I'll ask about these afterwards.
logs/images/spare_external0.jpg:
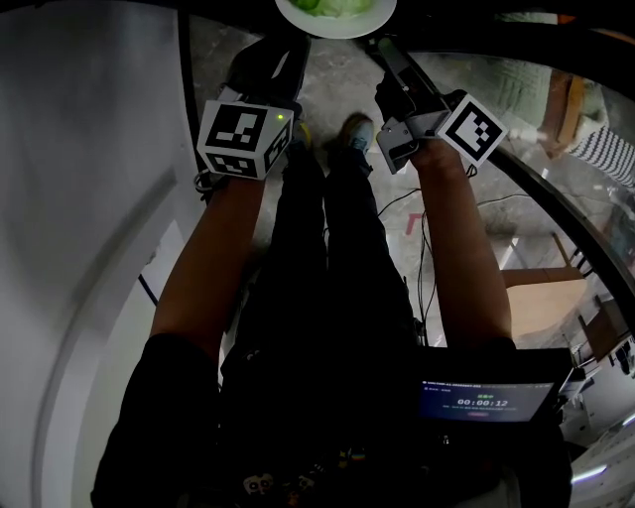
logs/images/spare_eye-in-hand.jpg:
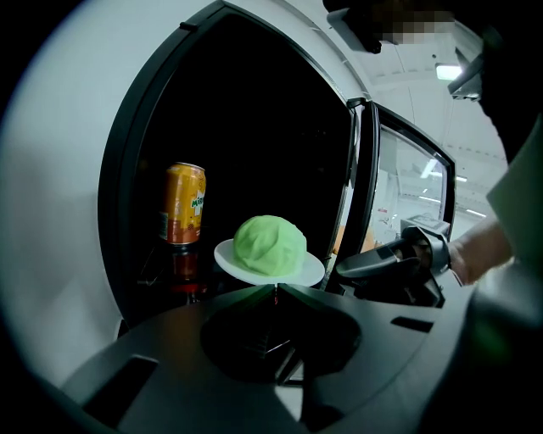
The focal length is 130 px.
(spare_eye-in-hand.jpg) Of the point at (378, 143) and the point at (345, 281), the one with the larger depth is the point at (378, 143).
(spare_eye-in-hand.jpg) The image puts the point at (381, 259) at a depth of 12.1cm.
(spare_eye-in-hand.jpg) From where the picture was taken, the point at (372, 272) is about 12.0cm away.
